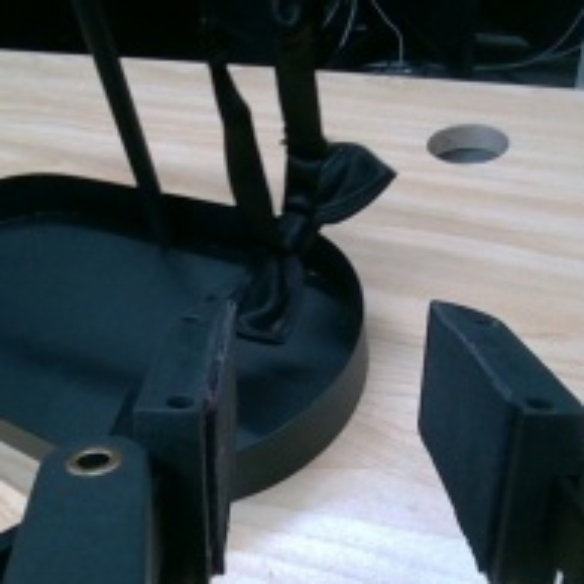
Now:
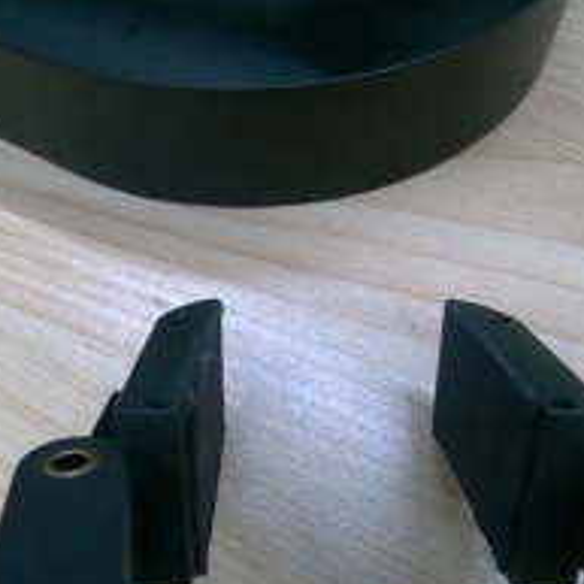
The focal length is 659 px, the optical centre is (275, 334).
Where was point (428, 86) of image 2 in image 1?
[262, 451]
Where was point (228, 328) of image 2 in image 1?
hidden
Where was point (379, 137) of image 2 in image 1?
[246, 474]
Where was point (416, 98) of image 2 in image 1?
[258, 456]
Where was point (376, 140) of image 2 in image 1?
[245, 475]
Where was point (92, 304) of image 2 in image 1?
hidden
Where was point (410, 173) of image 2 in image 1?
[275, 482]
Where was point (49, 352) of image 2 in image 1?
out of view
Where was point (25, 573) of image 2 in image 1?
on the gripper
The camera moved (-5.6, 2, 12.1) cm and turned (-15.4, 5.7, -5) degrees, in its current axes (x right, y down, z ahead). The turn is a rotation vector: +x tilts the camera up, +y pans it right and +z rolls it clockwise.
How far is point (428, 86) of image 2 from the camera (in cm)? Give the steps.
Match in image 1: (262, 451)
Lens distortion: small
Without the rotation = (262, 451) rotated by (15.4, -5.7, 5) degrees = (194, 268)
Parallax in x = 194 - 428 = -234 px
Pixels from centre = 194 - 275 = -81 px
Depth = (focal length * move right - pixels from centre * move ahead) / parallax = (659 * (-5.6) - (-81) * 12.1) / (-234) = (-3690.4 - (-980.1)) / (-234) = -2710.3 / (-234) = 11.6 cm
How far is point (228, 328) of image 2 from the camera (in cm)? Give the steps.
Match in image 1: hidden, so can't triangulate
Depth: about 12.0 cm
